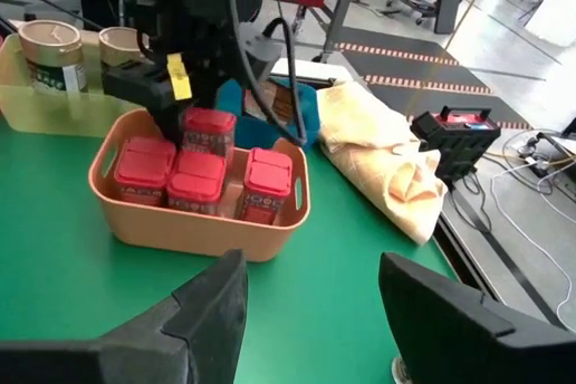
(1) How far must the fingertips go to be at the tan cups at (45, 56)? Tell me briefly.
Solution: My estimate: 417 mm.
